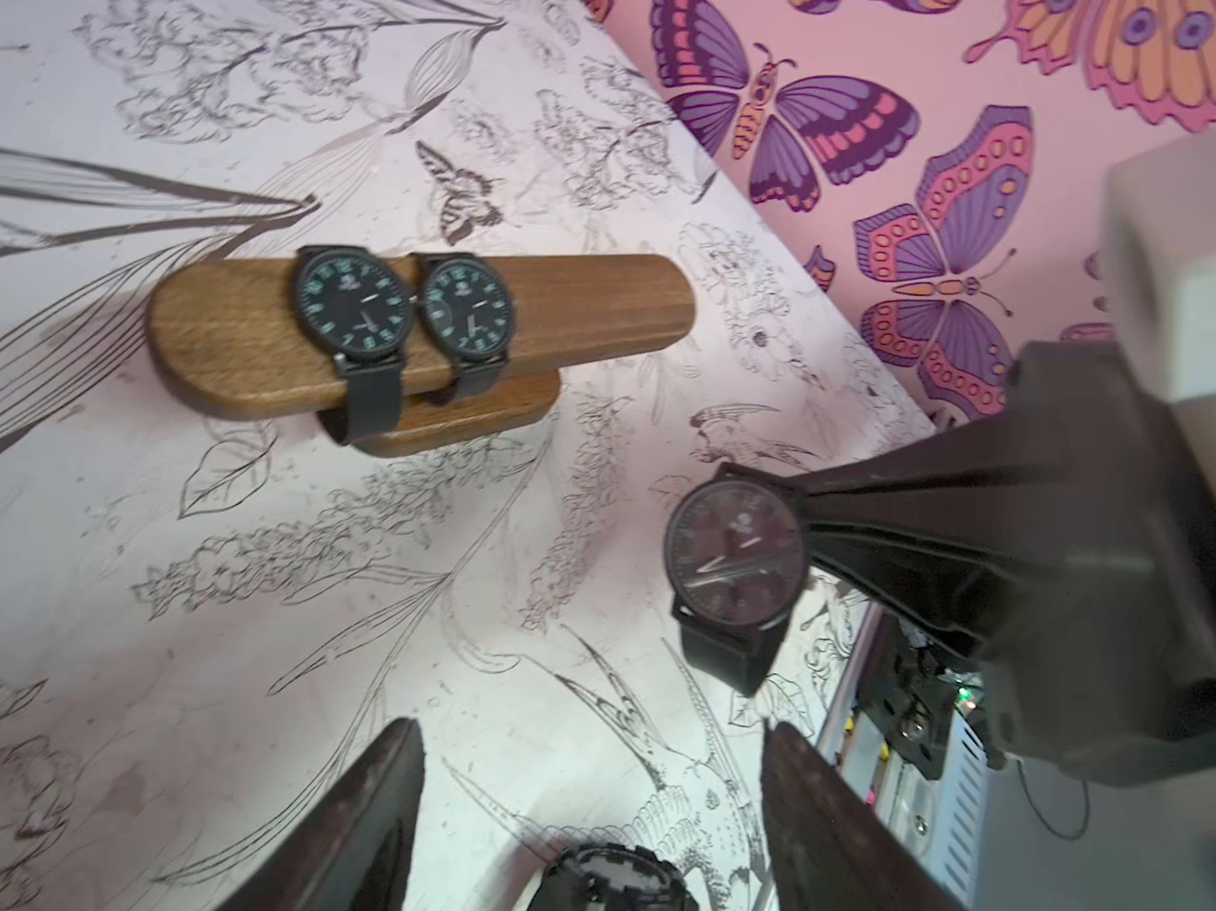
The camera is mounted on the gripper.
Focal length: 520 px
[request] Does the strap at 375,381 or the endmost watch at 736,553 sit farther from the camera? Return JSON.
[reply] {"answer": "strap"}
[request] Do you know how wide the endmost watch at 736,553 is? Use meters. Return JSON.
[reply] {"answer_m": 0.038}
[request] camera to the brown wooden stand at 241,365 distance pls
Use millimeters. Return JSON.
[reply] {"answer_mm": 169}
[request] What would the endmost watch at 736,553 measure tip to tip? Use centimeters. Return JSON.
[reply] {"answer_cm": 6.2}
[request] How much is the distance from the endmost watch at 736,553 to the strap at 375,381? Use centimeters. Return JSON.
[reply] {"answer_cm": 13.9}
